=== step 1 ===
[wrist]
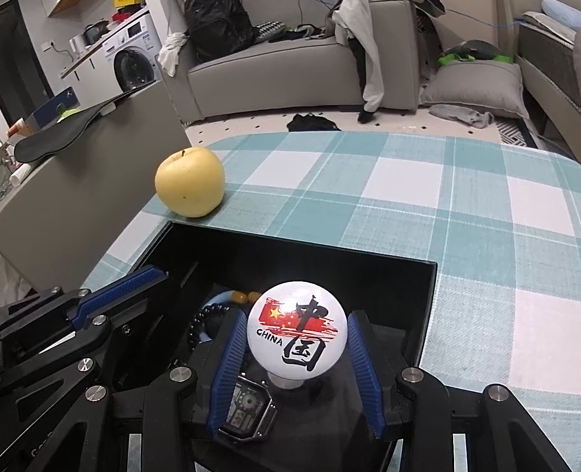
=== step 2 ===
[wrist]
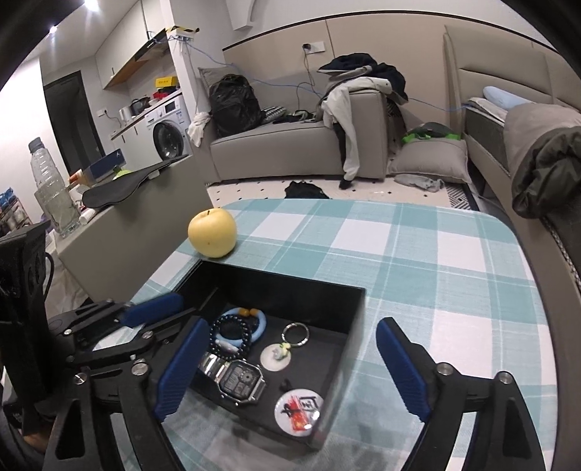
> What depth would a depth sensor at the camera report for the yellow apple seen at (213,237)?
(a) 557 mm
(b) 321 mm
(b) 321 mm
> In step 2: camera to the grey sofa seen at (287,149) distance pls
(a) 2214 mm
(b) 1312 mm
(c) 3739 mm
(b) 1312 mm
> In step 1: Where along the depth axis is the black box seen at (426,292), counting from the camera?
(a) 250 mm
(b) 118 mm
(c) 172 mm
(b) 118 mm
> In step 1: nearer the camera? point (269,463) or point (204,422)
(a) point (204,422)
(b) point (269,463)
(a) point (204,422)
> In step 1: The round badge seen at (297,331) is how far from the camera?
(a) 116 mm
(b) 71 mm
(a) 116 mm
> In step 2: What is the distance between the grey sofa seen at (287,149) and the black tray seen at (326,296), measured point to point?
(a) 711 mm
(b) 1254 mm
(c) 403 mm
(b) 1254 mm
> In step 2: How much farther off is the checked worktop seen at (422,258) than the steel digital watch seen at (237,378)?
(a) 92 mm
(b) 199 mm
(a) 92 mm
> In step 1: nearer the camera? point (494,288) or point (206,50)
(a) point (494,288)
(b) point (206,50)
(a) point (494,288)
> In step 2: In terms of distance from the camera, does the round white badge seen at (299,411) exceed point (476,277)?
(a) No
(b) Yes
(a) No
